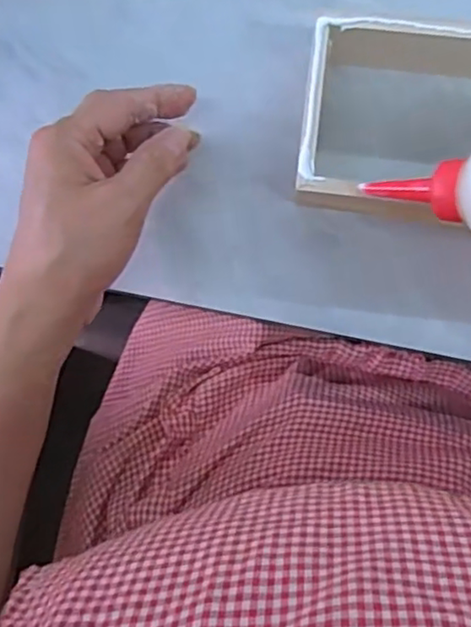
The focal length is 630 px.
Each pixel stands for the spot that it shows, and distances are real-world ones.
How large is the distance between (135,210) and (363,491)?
17.6 cm

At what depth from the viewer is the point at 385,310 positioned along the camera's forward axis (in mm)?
383

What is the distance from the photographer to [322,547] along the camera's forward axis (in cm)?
19.1

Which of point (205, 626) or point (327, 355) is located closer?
point (205, 626)

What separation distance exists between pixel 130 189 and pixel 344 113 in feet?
0.489

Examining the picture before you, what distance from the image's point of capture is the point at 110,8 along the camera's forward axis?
401mm

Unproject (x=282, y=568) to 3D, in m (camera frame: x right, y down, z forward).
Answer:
(0.014, 0.072, 0.184)

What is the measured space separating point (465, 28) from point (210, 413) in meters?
0.275

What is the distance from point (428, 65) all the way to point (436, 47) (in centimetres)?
1.1

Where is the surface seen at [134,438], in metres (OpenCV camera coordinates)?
(-0.063, 0.079, 0.414)

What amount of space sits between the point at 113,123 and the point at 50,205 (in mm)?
58

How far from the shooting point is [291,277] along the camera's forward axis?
391mm

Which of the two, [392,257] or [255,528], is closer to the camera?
[255,528]

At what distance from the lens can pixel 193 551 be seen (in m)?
0.198

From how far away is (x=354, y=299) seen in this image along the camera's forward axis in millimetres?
386

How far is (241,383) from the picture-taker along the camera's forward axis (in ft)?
1.412

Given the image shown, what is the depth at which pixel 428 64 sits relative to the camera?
1.256 feet

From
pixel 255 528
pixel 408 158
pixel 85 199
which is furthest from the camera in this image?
pixel 408 158

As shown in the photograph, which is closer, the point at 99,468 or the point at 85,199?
the point at 85,199

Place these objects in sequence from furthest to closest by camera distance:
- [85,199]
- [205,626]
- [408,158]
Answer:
[408,158] → [85,199] → [205,626]

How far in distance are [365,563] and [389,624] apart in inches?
0.89

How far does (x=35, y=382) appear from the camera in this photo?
0.314 metres

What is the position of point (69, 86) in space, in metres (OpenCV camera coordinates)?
(-0.105, -0.146, 0.401)
